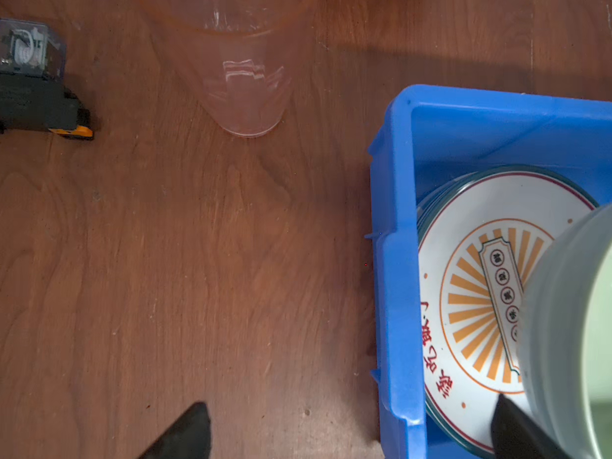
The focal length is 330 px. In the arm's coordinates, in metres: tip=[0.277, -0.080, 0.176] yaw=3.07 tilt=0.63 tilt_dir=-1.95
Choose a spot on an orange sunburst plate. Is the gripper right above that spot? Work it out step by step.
Orange sunburst plate: pixel (466, 315)
Going straight down, the gripper lands at: (303, 327)
Offset right in the image: about 0.116 m
Offset up in the image: about 0.008 m
Image right, in the arm's axes = (cos(yaw), sin(yaw)) = (cos(3.07), sin(3.07)) = (-0.997, 0.072)
Image up, in the arm's axes = (-sin(yaw), cos(yaw)) = (-0.072, -0.997)
Move = offset right * image right + offset up * image up = 0.116 * (-0.997, 0.072) + 0.008 * (-0.072, -0.997) = (-0.116, 0.000) m
Goal = tip + move = (0.277, -0.080) + (-0.116, 0.000) = (0.161, -0.080) m
Distance to move = sqrt((-0.116)^2 + 0.000^2) = 0.116 m
Lined up (within 0.02 m)? 0.116 >= 0.02, so no
